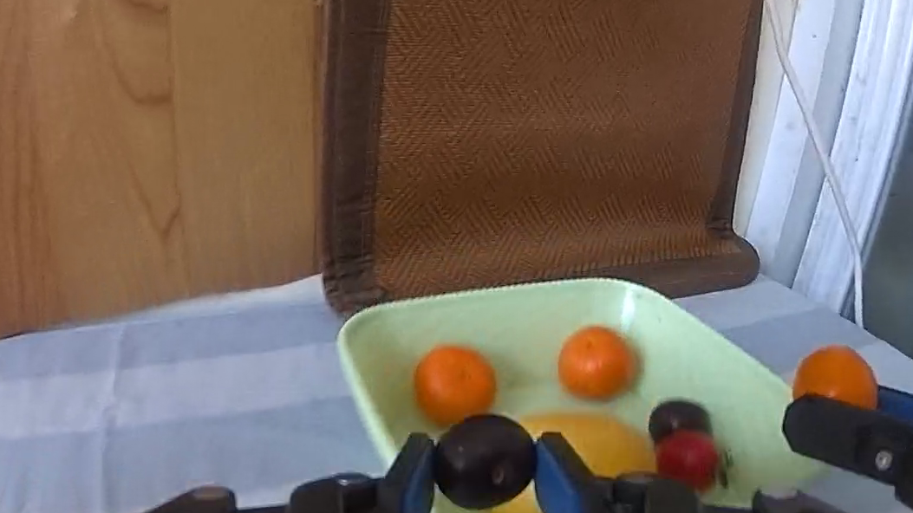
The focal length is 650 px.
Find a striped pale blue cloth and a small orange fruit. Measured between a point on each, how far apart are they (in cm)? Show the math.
Striped pale blue cloth: pixel (61, 431), depth: about 26.7 cm
Small orange fruit: pixel (456, 381), depth: about 29.0 cm
Gap across the image: about 20.3 cm
Depth gap = 29.0 - 26.7 = 2.3 cm
Straight-line distance = sqrt(gap across the image^2 + depth gap^2) = sqrt(20.3^2 + 2.3^2) = 20.4 cm
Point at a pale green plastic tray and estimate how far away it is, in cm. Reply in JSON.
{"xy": [518, 326], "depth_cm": 33.4}
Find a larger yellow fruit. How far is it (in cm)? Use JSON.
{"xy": [609, 447], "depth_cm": 21.0}
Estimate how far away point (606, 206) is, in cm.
51.5
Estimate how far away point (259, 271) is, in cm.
41.8
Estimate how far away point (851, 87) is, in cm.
52.1
